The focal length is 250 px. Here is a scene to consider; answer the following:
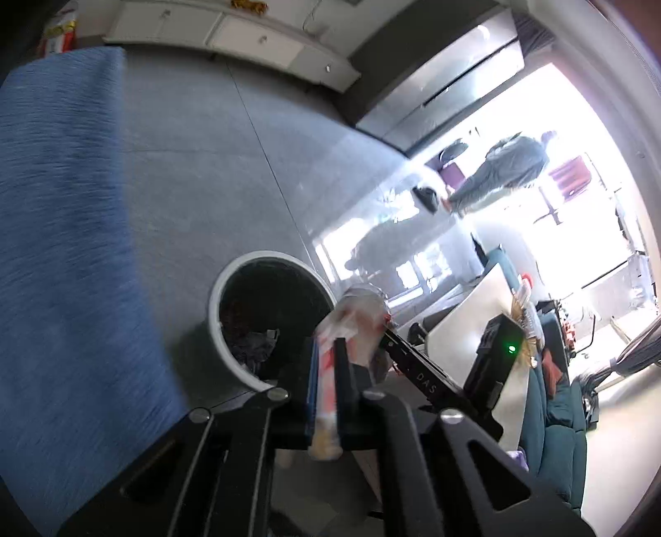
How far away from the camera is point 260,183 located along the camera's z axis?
0.87 meters

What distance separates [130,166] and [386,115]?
185.3cm

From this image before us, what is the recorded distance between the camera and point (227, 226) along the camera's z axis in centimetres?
70.8

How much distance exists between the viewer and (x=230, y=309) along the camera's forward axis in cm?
47.7

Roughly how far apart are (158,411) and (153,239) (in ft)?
1.97

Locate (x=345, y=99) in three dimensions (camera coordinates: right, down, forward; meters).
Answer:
(0.153, -1.443, 1.678)

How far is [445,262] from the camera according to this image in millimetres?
1765

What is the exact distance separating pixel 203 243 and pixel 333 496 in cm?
68.5

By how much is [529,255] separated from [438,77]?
285.9 cm

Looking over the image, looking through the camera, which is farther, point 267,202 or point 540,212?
point 540,212

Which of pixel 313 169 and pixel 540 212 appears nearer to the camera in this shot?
pixel 313 169

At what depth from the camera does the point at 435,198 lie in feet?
6.79

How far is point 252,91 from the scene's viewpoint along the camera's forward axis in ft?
3.67

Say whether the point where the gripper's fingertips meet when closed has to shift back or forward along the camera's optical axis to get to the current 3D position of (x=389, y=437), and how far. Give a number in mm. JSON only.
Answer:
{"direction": "back", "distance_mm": 75}

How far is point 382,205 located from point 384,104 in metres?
0.91

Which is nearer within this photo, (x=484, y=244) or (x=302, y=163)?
(x=302, y=163)

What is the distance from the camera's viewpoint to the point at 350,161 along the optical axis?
143.7 cm

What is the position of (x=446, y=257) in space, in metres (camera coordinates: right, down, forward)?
(0.942, -0.168, 1.838)

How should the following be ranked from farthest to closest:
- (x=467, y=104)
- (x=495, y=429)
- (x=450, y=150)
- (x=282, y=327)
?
(x=450, y=150) → (x=467, y=104) → (x=282, y=327) → (x=495, y=429)

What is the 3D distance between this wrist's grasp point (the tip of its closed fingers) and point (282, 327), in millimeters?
428

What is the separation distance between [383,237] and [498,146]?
211.2cm

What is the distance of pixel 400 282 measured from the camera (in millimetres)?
1200

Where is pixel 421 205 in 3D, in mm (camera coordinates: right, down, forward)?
(783, -611, 1951)

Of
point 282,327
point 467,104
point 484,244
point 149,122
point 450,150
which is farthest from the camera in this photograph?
point 484,244

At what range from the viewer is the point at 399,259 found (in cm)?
128.8

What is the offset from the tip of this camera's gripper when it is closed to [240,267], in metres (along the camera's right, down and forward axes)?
(-0.135, -0.053, 0.252)

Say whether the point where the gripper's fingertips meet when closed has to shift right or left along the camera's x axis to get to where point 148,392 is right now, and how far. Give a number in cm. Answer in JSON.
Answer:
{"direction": "left", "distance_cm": 8.8}
